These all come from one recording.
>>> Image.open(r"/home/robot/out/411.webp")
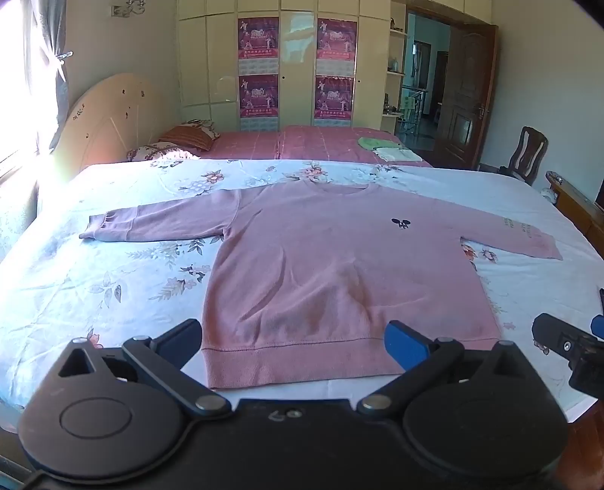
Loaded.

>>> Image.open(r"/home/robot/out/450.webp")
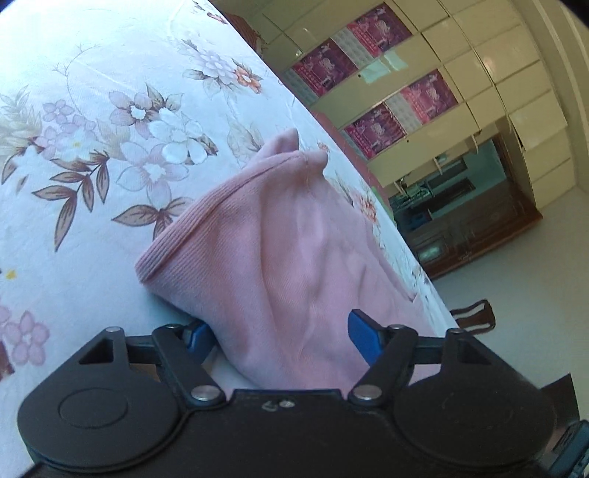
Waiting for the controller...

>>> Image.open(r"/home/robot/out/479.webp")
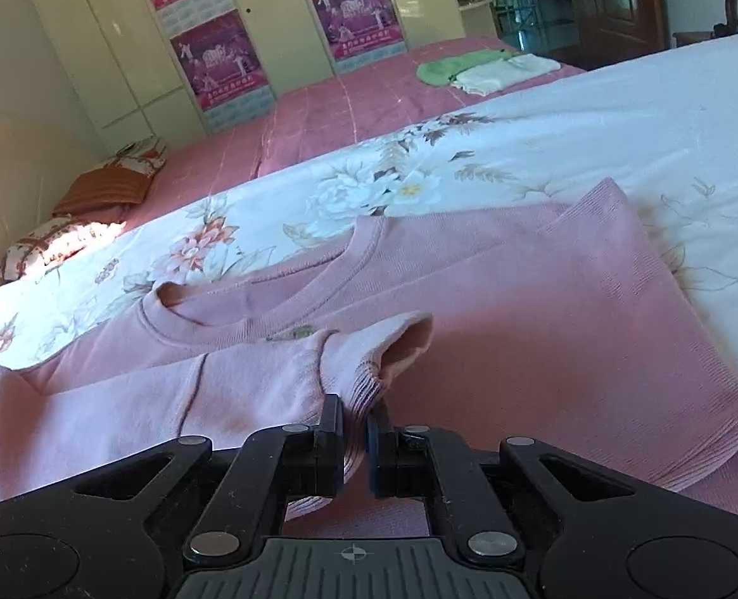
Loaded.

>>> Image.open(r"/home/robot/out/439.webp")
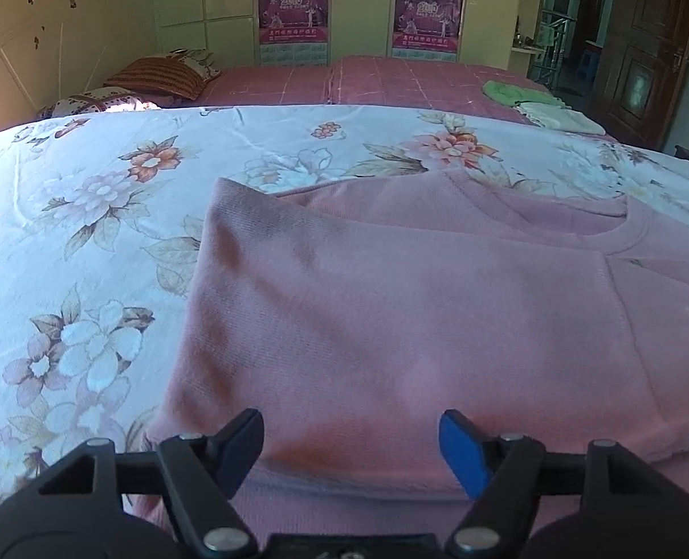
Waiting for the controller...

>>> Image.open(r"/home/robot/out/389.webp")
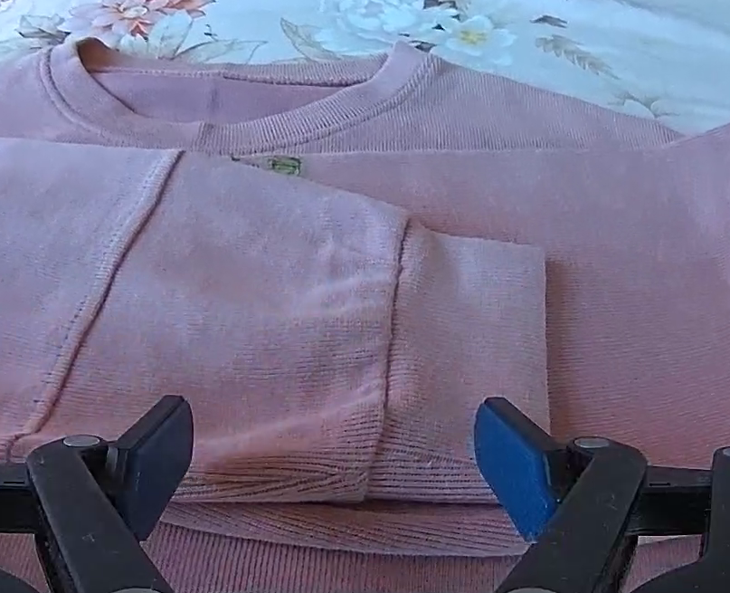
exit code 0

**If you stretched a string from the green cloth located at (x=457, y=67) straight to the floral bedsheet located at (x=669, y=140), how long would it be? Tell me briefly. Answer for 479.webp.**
roughly 120.4 centimetres

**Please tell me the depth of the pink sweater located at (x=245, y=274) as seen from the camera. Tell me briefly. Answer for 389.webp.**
22.1 centimetres or so.

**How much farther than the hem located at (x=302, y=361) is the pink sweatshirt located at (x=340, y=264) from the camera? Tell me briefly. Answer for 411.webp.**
Depth difference is 14.2 centimetres.

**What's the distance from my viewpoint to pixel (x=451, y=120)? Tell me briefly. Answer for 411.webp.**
The depth is 298.6 centimetres.

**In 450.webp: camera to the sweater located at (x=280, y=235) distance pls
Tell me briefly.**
Its depth is about 20.2 centimetres.

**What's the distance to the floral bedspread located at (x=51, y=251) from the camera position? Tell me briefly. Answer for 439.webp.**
26.6 centimetres from the camera.

